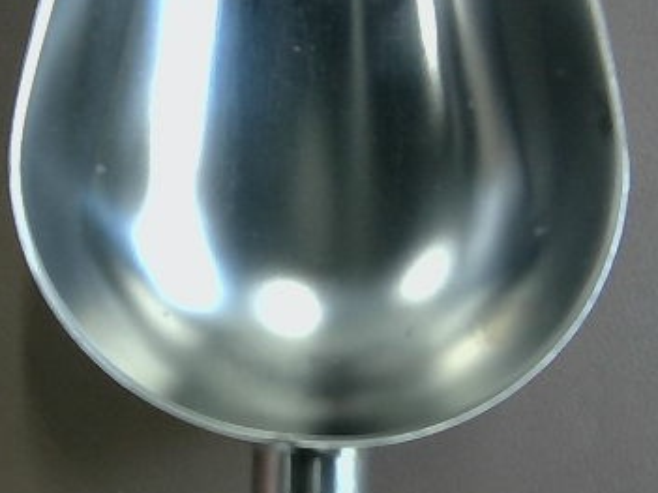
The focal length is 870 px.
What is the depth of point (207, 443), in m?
0.178
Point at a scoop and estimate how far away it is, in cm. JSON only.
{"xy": [321, 150], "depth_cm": 15.3}
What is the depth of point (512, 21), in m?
0.154
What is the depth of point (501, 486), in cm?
17.8
